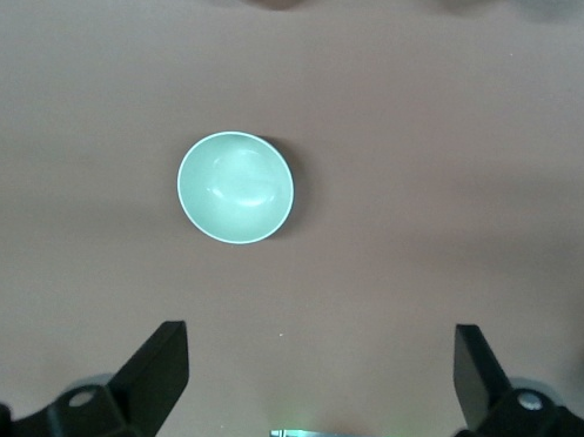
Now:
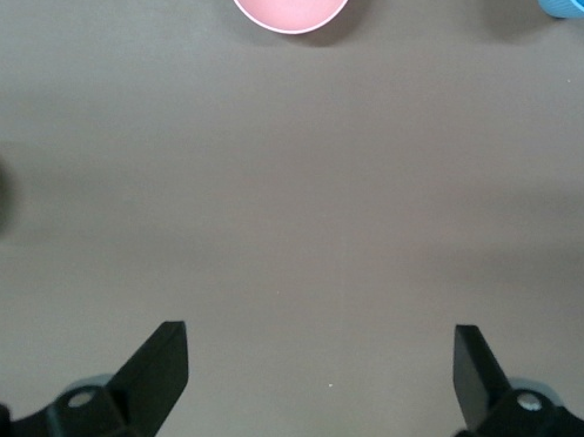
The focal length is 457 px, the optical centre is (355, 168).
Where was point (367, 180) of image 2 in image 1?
[319, 141]
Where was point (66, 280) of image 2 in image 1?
[22, 230]
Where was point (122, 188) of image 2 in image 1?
[79, 142]
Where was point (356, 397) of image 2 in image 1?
[305, 347]
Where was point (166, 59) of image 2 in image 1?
[124, 15]
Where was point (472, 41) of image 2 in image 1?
[423, 12]
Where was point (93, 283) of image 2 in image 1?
[50, 234]
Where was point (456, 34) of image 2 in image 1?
[407, 4]
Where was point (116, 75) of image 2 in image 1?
[73, 29]
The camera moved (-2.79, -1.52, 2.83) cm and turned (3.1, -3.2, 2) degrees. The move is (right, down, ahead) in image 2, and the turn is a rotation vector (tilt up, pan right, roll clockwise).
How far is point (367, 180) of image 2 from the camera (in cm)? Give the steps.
Same point in image 1: (319, 141)
Lens distortion: small
Corrected for the turn = (319, 141) rotated by (-3.1, 3.2, -2) degrees = (344, 167)
Shift in x = 344 - 367 = -23 px
Pixels from centre = 344 - 355 = -11 px
Depth = (focal length * move right - pixels from centre * move ahead) / shift = (457 * (-2.79) - (-11) * 2.83) / (-23) = (-1275.03 - (-31.13)) / (-23) = -1243.9 / (-23) = 54.1 cm
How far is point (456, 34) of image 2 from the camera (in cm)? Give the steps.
Same point in image 1: (407, 4)
Lens distortion: small
Corrected for the turn = (407, 4) rotated by (-3.1, 3.2, -2) degrees = (427, 28)
Shift in x = 427 - 456 = -29 px
Pixels from centre = 427 - 355 = 72 px
Depth = (focal length * move right - pixels from centre * move ahead) / shift = (457 * (-2.79) - 72 * 2.83) / (-29) = (-1275.03 - 203.76) / (-29) = -1478.79 / (-29) = 51.0 cm
